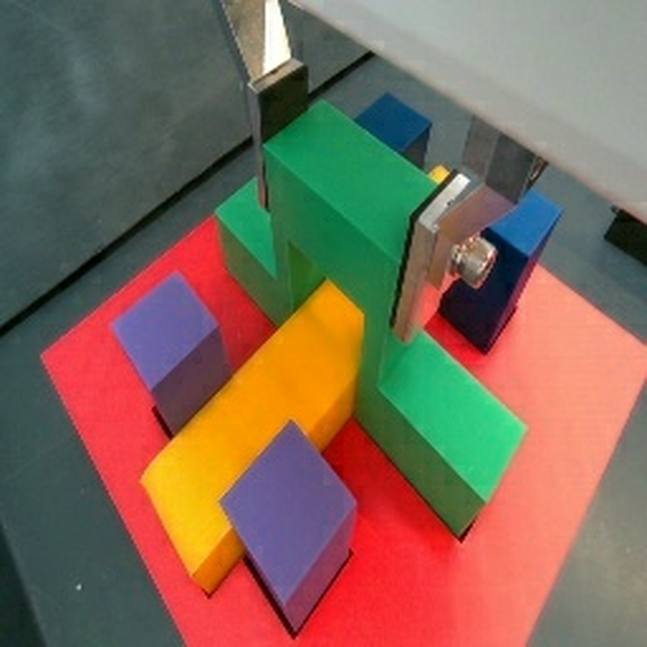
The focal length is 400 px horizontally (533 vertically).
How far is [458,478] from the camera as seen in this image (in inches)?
5.65

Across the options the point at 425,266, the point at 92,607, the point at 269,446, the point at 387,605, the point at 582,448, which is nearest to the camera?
the point at 425,266

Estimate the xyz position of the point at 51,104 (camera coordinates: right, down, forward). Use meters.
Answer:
(-0.194, -0.122, 0.288)

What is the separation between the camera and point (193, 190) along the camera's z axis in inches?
13.76

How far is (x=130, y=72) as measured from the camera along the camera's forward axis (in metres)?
0.313

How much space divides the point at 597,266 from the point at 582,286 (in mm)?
23

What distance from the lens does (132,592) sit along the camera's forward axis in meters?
0.207

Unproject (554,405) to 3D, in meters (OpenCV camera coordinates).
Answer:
(0.117, 0.029, 0.193)

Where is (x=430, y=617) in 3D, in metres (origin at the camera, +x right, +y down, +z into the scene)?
(0.045, 0.086, 0.154)

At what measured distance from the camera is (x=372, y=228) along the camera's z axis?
0.399ft

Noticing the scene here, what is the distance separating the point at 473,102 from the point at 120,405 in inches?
7.47

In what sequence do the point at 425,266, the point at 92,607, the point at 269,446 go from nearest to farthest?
the point at 425,266
the point at 269,446
the point at 92,607

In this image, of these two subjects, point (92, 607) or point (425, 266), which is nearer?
point (425, 266)

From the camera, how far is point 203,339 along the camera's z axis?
0.488ft

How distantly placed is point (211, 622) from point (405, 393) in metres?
0.101

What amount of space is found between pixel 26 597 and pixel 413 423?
0.213 metres

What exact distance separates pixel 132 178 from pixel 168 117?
4.9 centimetres

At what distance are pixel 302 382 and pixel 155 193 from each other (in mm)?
226

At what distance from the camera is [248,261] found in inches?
7.91

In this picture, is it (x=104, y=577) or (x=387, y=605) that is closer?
(x=387, y=605)

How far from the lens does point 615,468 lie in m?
0.233

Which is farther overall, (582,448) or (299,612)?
(582,448)

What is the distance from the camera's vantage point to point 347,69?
432mm
